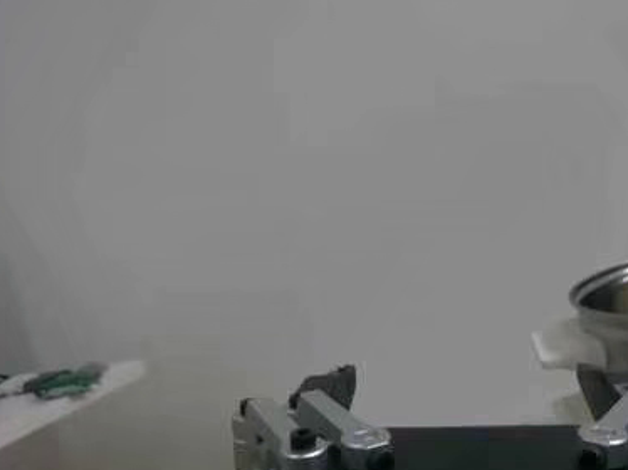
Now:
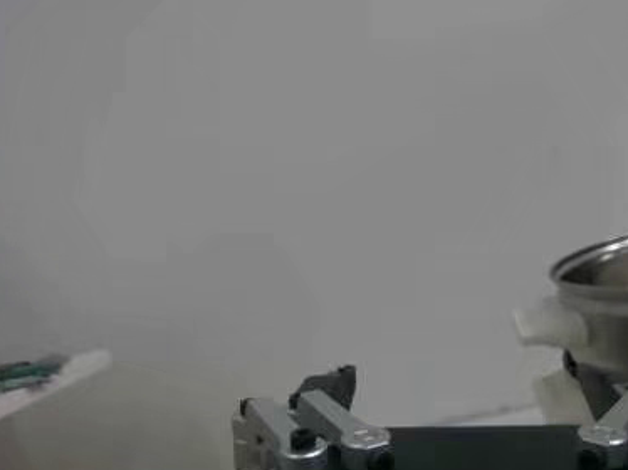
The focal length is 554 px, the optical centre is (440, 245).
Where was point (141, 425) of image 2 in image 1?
[173, 433]
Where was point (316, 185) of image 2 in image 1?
[344, 203]
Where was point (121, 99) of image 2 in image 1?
[159, 119]
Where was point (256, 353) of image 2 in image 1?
[283, 365]
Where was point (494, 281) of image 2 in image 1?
[517, 298]
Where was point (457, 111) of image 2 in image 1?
[482, 131]
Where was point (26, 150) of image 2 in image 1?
[69, 167]
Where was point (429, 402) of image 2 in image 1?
[451, 416]
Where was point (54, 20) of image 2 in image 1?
[98, 45]
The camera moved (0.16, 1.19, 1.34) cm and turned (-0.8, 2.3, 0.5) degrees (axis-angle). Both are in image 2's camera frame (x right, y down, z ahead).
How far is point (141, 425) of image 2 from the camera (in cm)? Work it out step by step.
Same point in image 1: (173, 433)
Lens distortion: small
Without the rotation = (173, 433) rotated by (0.8, -2.3, -0.5) degrees = (148, 431)
Shift in x = 148 − 141 = 7 px, too small to triangulate
Depth ≈ 74.2 cm
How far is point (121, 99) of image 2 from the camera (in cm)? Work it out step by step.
Same point in image 1: (159, 119)
Lens distortion: small
Without the rotation = (159, 119) rotated by (0.8, -2.3, -0.5) degrees = (128, 111)
Shift in y = 111 − 99 = 12 px
Pixels from centre = 111 − 245 = -134 px
Depth = (focal length × move down − pixels from centre × move ahead) / shift = (554 × 1.19 − (-134) × 1.34) / 12 = (659.26 − (-179.56)) / 12 = 838.82 / 12 = 69.9 cm
